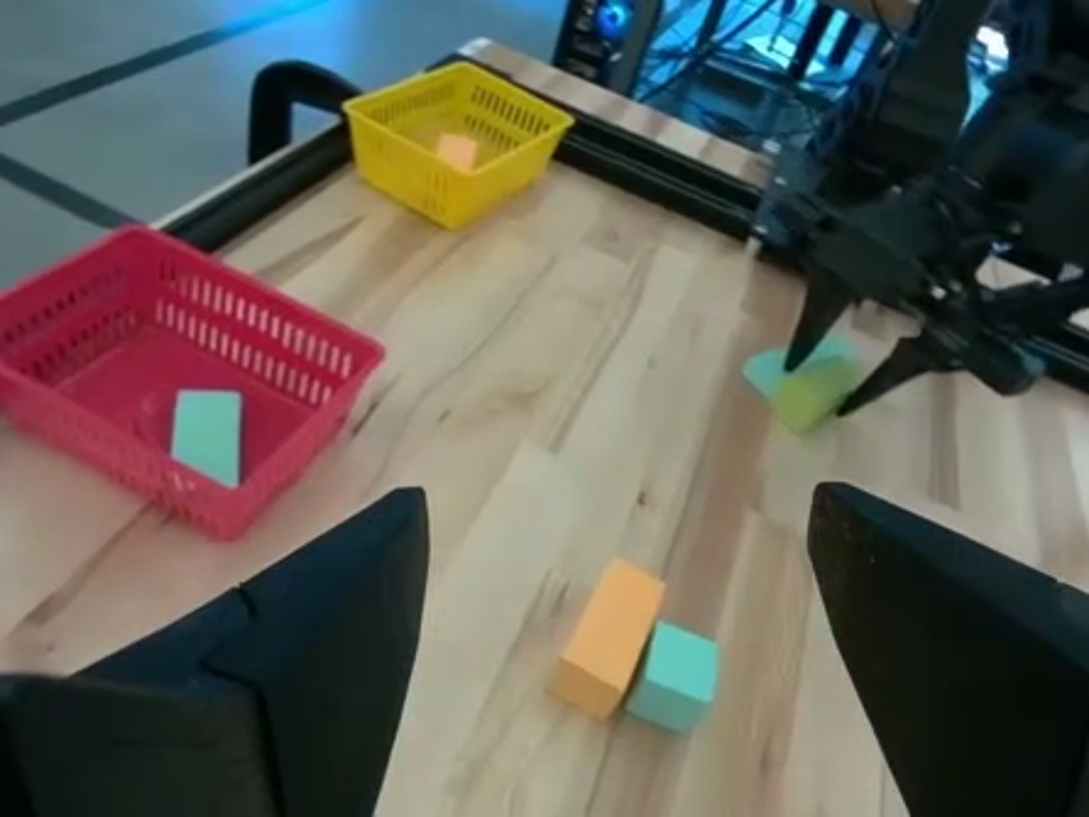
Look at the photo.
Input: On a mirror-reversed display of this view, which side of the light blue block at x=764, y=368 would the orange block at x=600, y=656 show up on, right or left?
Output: right
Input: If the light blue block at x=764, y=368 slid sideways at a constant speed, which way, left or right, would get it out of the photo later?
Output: left
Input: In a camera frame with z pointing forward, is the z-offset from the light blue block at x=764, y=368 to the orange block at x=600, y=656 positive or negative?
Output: negative
